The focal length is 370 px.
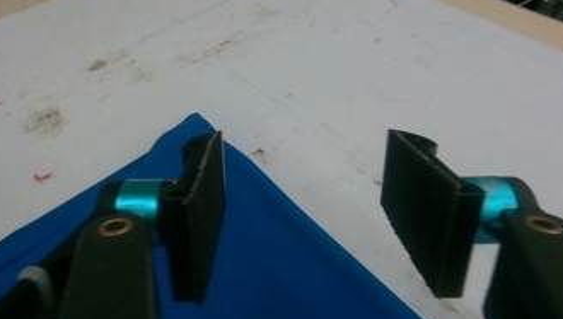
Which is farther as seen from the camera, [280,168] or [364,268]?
[280,168]

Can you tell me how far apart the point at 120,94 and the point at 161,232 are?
22.7cm

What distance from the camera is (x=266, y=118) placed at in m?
0.257

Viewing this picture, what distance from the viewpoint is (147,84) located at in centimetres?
28.2

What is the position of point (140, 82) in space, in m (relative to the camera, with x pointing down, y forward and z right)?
(-0.060, 0.284, -0.110)

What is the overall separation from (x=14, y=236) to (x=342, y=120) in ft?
0.686

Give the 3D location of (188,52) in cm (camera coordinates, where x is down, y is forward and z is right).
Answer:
(-9.0, 30.8, -7.8)

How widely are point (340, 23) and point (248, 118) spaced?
0.467 ft

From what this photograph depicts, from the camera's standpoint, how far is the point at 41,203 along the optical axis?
21.4cm

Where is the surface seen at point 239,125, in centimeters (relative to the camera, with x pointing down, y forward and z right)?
(-2.3, 25.4, -2.9)

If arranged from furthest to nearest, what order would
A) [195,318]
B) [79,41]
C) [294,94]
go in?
[79,41] > [294,94] > [195,318]

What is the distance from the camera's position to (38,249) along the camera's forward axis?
19.2 cm

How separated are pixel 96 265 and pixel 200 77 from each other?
243mm

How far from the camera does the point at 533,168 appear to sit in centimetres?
22.8

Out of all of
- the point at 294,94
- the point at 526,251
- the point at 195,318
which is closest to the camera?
the point at 526,251

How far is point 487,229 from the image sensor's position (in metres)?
0.080

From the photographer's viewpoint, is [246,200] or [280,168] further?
[280,168]

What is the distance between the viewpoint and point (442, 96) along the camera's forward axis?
0.884 ft

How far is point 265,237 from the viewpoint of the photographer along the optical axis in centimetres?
19.3

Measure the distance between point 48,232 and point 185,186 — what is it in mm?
162

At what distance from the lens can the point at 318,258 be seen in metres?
0.187

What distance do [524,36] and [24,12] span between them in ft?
1.507

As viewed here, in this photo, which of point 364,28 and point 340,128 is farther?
point 364,28
